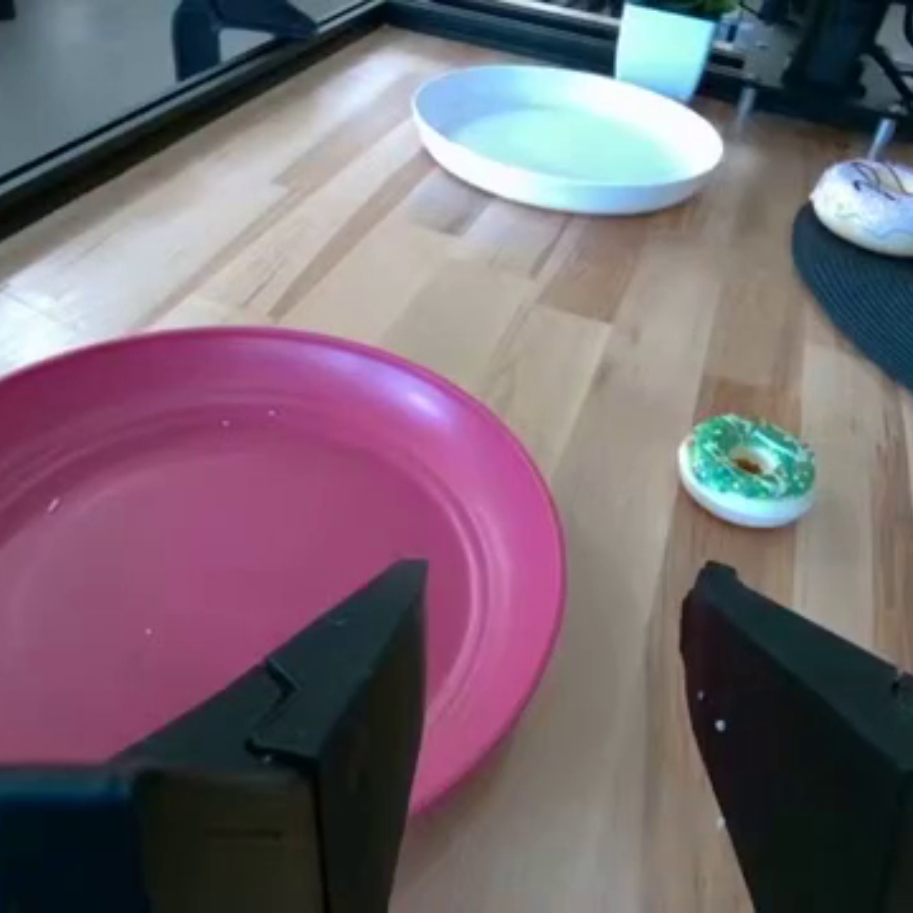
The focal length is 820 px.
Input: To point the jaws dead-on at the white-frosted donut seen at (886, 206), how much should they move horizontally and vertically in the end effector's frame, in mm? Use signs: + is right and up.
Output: [204, 35]
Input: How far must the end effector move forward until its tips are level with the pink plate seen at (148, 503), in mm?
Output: 146
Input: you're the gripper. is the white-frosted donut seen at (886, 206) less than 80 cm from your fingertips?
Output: yes
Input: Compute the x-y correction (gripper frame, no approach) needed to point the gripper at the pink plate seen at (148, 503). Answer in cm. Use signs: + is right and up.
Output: [-12.2, -4.6]
